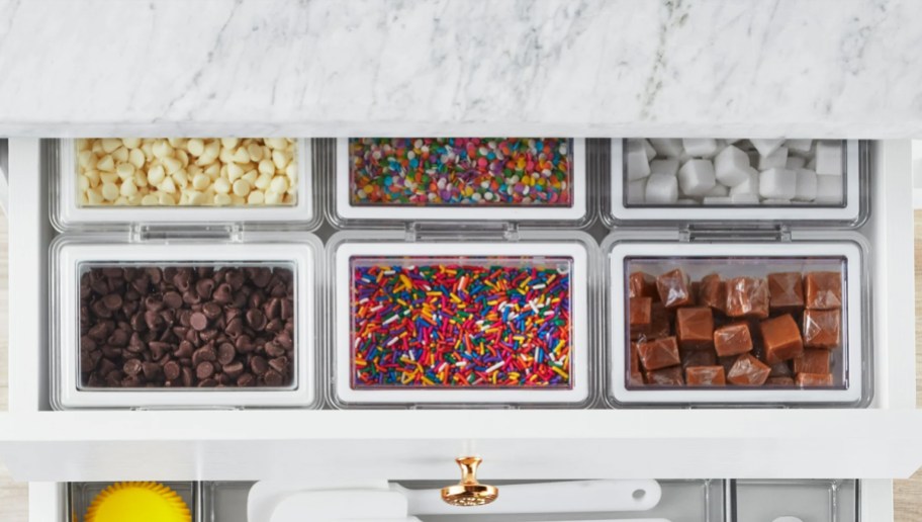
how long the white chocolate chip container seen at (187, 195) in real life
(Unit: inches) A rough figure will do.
Roughly 6 inches.

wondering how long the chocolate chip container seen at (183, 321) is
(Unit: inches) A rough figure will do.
Around 6 inches long.

